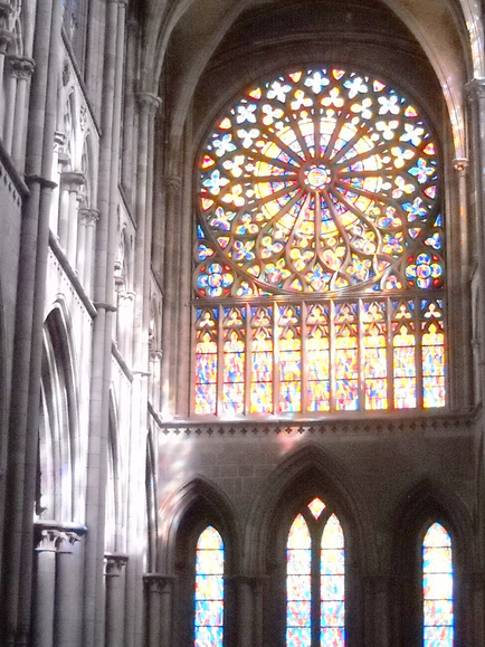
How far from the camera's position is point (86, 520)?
1692 centimetres

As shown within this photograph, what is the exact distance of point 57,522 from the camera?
636 inches

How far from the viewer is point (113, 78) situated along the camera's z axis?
1866 centimetres

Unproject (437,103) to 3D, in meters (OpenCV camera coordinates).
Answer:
(3.67, -4.14, 26.11)

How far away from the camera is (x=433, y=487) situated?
23.8m

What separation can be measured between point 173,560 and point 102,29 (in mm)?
9804

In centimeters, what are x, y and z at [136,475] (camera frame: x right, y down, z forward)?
(-159, 228, 2134)

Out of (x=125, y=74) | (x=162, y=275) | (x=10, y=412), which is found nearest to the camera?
(x=10, y=412)

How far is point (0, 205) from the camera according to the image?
12.8 meters

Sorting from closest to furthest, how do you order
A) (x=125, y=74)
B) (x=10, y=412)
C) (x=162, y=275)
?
1. (x=10, y=412)
2. (x=125, y=74)
3. (x=162, y=275)

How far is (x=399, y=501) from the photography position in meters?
23.8

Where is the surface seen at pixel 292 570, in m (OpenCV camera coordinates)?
(0.86, 4.22, 24.34)

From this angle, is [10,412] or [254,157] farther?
[254,157]

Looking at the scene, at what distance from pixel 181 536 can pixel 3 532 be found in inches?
472

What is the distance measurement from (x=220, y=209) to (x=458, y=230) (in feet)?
15.0

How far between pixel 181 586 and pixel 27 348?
11.9 meters

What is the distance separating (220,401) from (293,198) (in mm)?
4177

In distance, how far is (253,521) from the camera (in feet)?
79.0

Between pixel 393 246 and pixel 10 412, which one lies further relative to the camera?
pixel 393 246

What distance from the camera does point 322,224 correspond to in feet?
85.5

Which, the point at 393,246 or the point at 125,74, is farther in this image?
the point at 393,246

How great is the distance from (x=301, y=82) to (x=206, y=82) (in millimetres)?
1845

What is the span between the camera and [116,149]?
1887 cm
